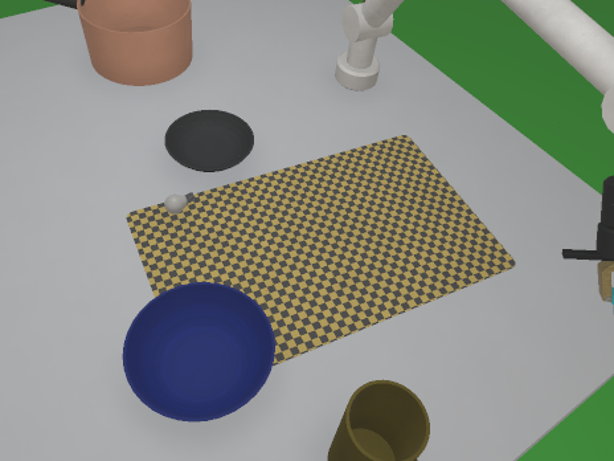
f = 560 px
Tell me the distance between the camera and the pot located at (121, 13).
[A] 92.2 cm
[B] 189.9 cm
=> A
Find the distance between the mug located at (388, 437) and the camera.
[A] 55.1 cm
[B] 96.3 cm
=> A
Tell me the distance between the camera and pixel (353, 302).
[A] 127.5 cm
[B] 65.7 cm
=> B
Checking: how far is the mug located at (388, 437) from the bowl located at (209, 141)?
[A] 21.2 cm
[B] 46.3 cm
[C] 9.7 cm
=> B
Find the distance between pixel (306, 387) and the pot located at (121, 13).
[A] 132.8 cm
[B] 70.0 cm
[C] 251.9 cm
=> B
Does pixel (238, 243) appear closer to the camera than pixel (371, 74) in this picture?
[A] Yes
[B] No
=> A
